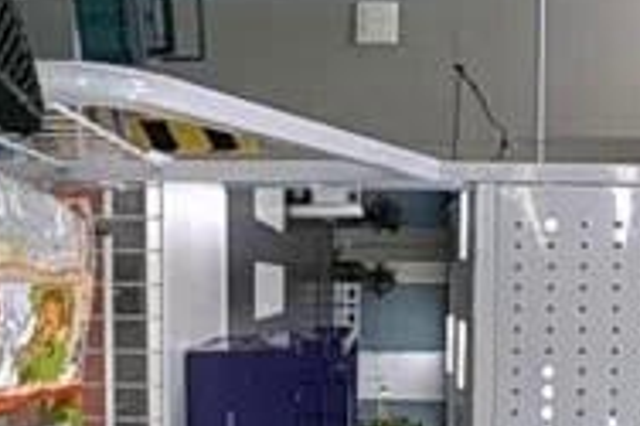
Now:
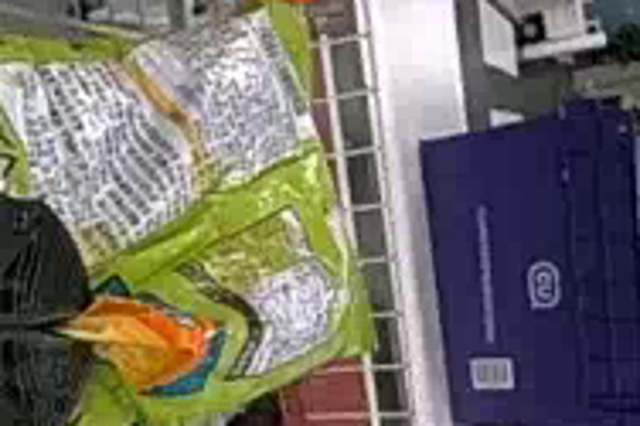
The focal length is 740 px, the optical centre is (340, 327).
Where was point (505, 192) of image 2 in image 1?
[250, 403]
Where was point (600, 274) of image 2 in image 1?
out of view
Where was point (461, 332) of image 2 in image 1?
out of view
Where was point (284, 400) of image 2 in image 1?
out of view
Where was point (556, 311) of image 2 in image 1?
out of view
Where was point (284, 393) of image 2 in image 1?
out of view
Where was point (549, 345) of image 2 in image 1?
out of view
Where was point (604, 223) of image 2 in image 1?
out of view
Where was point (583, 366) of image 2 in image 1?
out of view
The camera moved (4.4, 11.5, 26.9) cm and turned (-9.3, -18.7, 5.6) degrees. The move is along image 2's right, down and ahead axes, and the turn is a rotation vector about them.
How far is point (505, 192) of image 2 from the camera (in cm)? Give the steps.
In image 1: (250, 403)
Lens distortion: small
With the camera's turn undone = (250, 403) rotated by (9.3, 18.7, -5.6) degrees = (496, 278)
Disparity in y = 278 - 192 = 86 px
Pixels from centre = 278 - 327 = -49 px
Depth = (focal length * move down - pixels from centre * move ahead) / disparity = (740 * 11.5 - (-49) * 26.9) / 86 = (8510 - (-1318.1)) / 86 = 9828.1 / 86 = 114.3 cm
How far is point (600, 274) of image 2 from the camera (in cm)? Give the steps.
In image 1: out of view, so can't triangulate
Depth: about 111.2 cm
